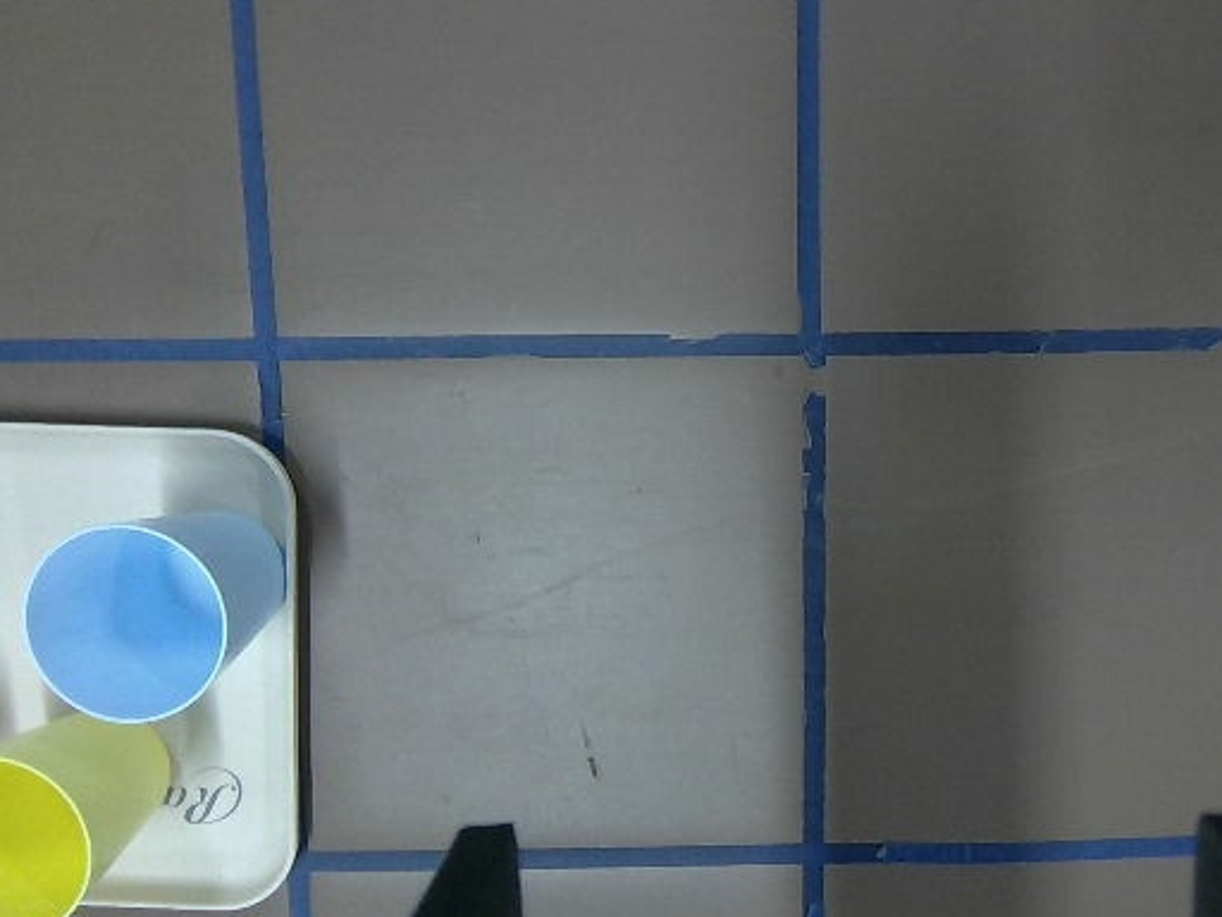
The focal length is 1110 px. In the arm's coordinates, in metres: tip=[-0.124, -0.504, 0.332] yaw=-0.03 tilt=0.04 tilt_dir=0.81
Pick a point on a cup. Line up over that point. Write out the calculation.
Cup: pixel (142, 607)
Where the gripper would land: (780, 510)
Offset right in the picture ≈ -0.275 m
Offset up in the picture ≈ -0.031 m
Picture right, in the arm's axes = (cos(yaw), sin(yaw)) = (cos(-0.03), sin(-0.03)) = (1.000, -0.030)
Picture up, in the arm's axes = (-sin(yaw), cos(yaw)) = (0.030, 1.000)
Move = offset right × picture right + offset up × picture up = -0.275 × (1.000, -0.030) + (-0.031) × (0.030, 1.000) = (-0.276, -0.023) m
Target = tip + move = (-0.124, -0.504) + (-0.276, -0.023) = (-0.400, -0.527) m
Length of the move = √((-0.276)² + (-0.023)²) = 0.277 m
Lined up to begin with (within 0.02 m)? 0.277 ≥ 0.02, so no
